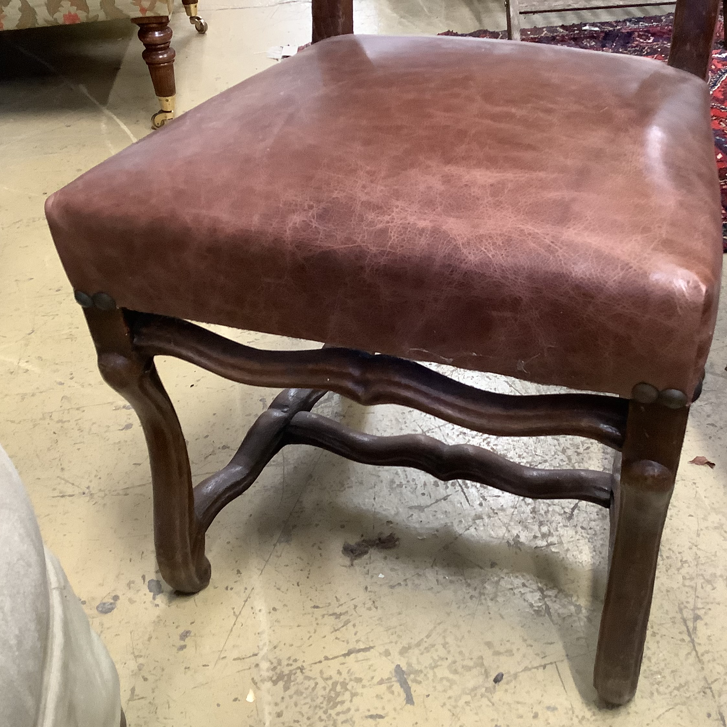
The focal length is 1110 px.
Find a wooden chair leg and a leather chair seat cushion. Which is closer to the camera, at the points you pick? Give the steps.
Wooden chair leg: at (636, 544), depth ≈ 95.9 cm
Leather chair seat cushion: at (427, 210), depth ≈ 85.1 cm
Compare the depths: 85.1 < 95.9
Closer to the camera: leather chair seat cushion
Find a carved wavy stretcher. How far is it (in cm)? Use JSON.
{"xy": [387, 385], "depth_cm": 93.7}
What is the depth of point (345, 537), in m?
1.287
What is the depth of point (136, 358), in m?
0.997
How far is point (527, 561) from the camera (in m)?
1.252
